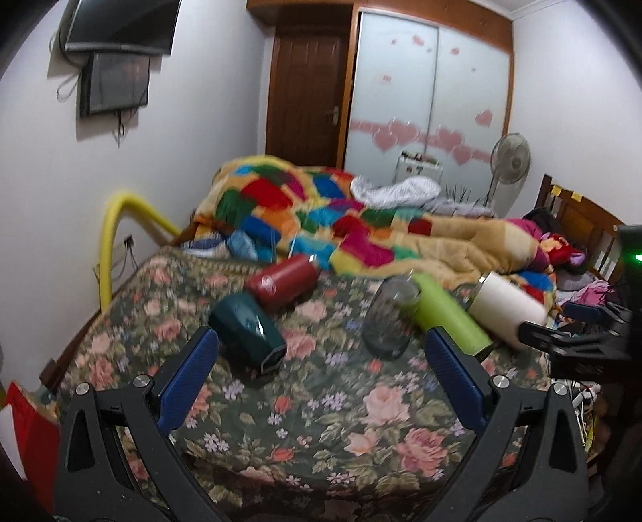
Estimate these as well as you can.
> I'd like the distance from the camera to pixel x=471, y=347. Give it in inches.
9.6 in
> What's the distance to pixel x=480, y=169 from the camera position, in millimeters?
1842 mm
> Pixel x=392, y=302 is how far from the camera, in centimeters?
28.3 cm
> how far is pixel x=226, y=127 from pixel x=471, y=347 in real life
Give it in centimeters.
228.8 cm
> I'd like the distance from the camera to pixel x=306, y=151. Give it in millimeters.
2637 mm
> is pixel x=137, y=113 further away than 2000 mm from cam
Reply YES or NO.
NO
